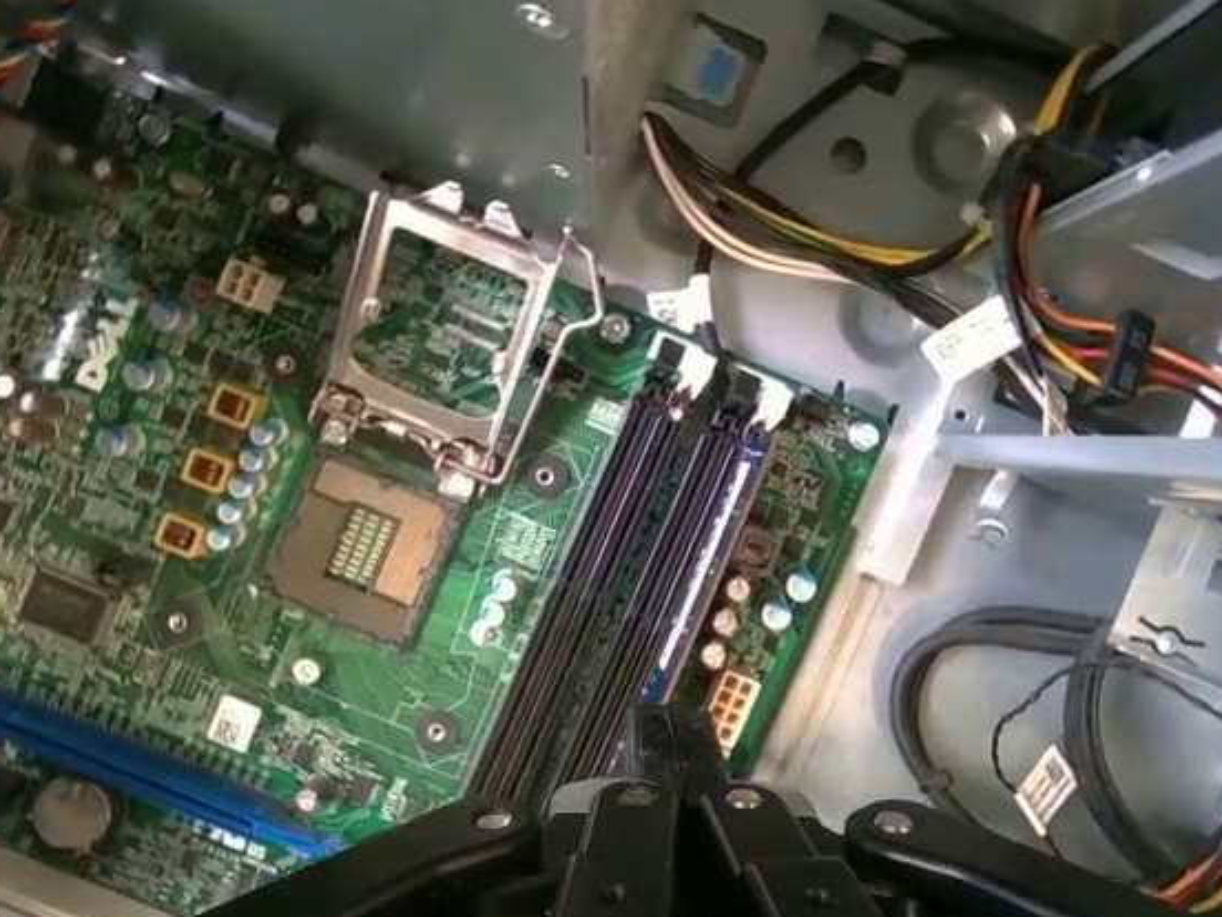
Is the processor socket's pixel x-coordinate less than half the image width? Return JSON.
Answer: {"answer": "yes"}
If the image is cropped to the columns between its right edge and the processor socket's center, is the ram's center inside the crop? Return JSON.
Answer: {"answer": "yes"}
